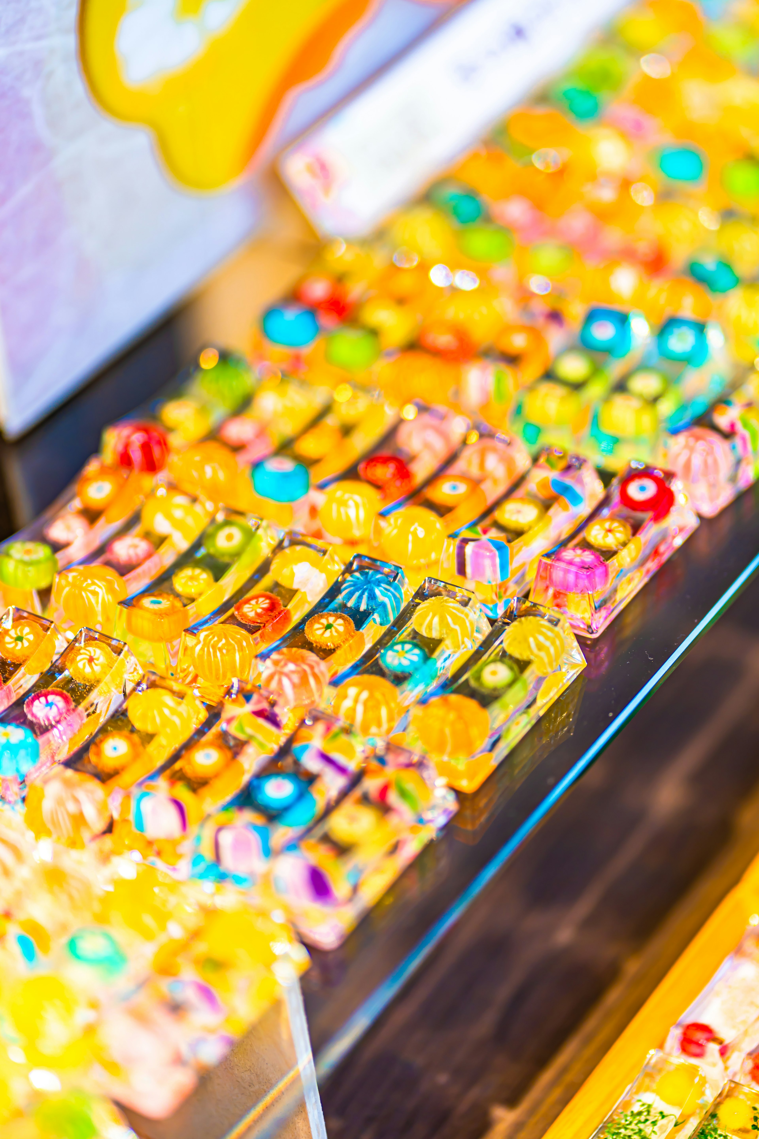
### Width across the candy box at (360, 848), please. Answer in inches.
1

